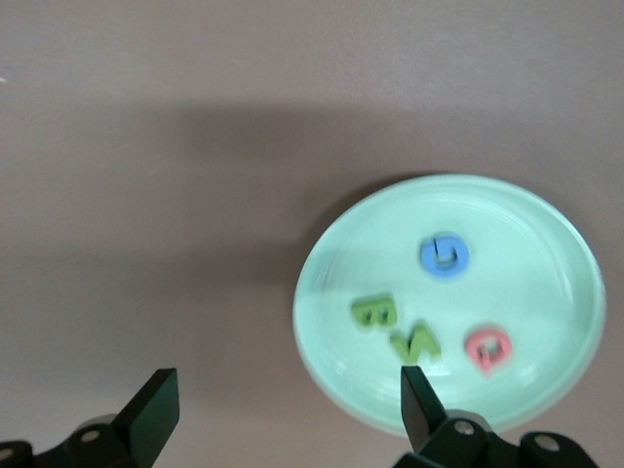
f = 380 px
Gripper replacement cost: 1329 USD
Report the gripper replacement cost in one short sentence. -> The gripper replacement cost is 1329 USD.
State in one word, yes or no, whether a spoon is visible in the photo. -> No
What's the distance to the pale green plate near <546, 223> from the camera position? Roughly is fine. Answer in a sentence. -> The pale green plate near <546, 223> sits 9 inches from the camera.
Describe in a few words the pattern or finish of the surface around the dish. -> Plain, smooth, with soft shadows
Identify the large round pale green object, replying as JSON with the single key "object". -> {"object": "plate"}
